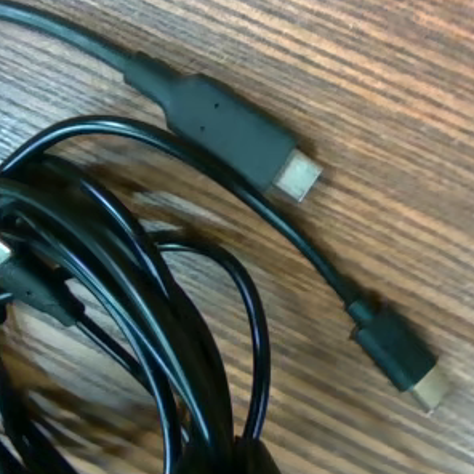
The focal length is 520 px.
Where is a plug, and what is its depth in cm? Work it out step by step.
Location: (213, 119)
Edges: (129, 61), (312, 184)
Apparent span = sqrt((312 - 129)^2 + (184 - 61)^2) = 220 px
True span: about 4.3 cm
Depth = focal length * true span / apparent span = 520 * 4.3 / 220 = 10.2 cm
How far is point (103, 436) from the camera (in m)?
0.15
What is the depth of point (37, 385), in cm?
15.2
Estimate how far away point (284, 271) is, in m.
0.11
